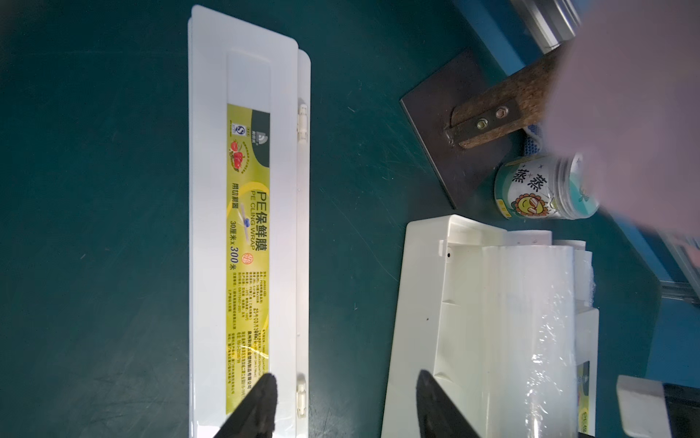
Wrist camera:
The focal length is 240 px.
Camera distance of the dark plate at pixel (436, 125) in centimetres? around 29.0cm
Between the point at (625, 247) and the small round jar at pixel (545, 190), which is further from where the shot was taken? the point at (625, 247)
Work out how far the dark plate at pixel (436, 125) is from the small round jar at pixel (545, 190). Measure in centimetres. around 14.5cm
What is the depth value of the point at (85, 386) in centimetres? around 16.8cm
Which has the lower depth value, the point at (87, 167) or the point at (271, 38)? the point at (87, 167)
How far does the camera sit from the point at (406, 172) in centimetres? around 27.7cm
Range to the point at (216, 128) in centimetres? around 18.7cm
